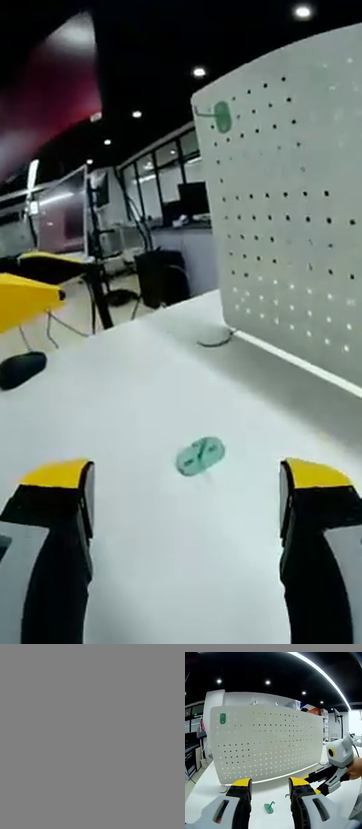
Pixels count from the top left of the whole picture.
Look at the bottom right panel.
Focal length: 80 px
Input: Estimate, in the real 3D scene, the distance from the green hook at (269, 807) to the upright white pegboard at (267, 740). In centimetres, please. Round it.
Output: 27 centimetres or so.
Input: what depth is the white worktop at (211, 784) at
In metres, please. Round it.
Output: Its depth is about 0.26 metres.
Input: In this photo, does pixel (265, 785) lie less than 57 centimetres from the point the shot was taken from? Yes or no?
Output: yes
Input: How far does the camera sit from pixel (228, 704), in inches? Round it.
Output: Roughly 87 inches.
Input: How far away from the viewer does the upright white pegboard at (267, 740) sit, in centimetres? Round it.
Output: Looks like 35 centimetres.
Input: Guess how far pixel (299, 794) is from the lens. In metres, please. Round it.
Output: 0.06 metres, roughly.
